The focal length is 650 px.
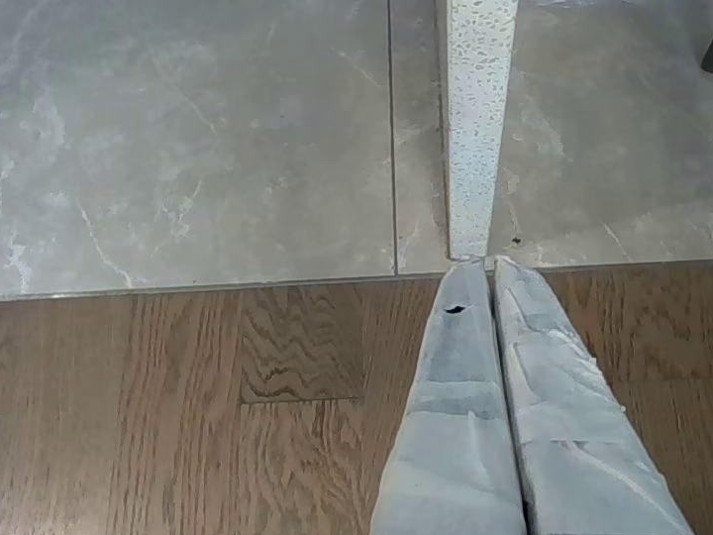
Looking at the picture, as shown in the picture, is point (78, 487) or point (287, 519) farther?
point (78, 487)

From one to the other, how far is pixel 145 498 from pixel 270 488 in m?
0.126

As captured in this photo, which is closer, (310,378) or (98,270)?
(310,378)

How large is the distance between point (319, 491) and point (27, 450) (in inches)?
12.13

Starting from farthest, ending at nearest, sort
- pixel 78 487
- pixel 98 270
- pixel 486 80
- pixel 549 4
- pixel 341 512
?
1. pixel 549 4
2. pixel 98 270
3. pixel 78 487
4. pixel 341 512
5. pixel 486 80

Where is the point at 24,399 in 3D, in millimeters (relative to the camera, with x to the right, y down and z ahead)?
(-348, 142, 716)

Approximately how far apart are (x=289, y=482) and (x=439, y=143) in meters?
0.424

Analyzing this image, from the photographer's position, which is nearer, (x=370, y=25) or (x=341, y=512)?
(x=341, y=512)

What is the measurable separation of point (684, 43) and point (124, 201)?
714 millimetres

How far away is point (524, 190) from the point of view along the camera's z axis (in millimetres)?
741

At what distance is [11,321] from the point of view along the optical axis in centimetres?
75.2

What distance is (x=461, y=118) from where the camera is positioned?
18.65 inches

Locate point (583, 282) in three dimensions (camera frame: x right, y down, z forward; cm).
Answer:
(25.1, 1.8, 68.9)

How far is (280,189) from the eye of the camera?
2.560 feet

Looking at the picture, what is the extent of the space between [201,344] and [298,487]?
0.189m

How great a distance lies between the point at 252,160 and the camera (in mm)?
801

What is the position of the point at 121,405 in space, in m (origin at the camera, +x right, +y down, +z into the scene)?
(-0.244, 0.147, 0.698)

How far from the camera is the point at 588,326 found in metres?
0.672

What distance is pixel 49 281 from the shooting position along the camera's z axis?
0.767 m

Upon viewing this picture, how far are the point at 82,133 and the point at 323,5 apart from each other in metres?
0.344

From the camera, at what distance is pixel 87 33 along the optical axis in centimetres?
90.8

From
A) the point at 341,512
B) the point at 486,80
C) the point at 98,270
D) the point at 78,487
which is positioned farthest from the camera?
the point at 98,270

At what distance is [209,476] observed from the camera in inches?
25.85
